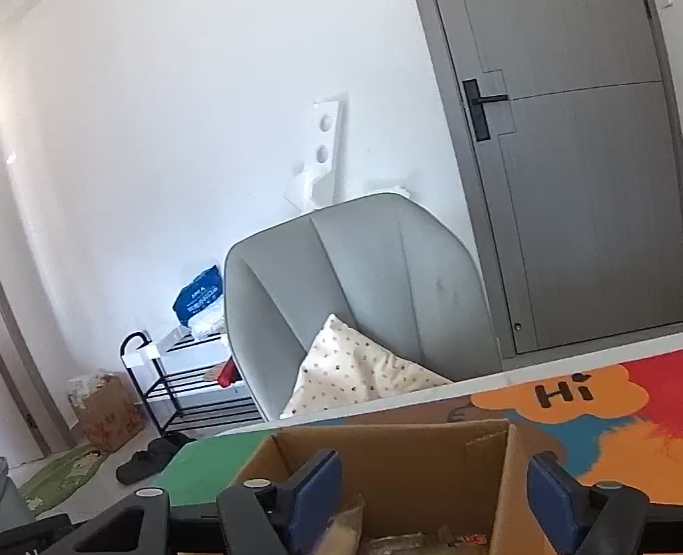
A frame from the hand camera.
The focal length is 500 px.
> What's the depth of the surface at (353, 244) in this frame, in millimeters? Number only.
915
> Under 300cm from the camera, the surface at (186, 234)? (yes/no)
yes
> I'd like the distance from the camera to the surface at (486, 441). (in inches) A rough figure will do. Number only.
9
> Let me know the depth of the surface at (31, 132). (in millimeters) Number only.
2078
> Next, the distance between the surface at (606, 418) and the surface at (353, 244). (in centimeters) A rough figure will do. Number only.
62
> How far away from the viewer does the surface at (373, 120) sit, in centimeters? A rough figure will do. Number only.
174
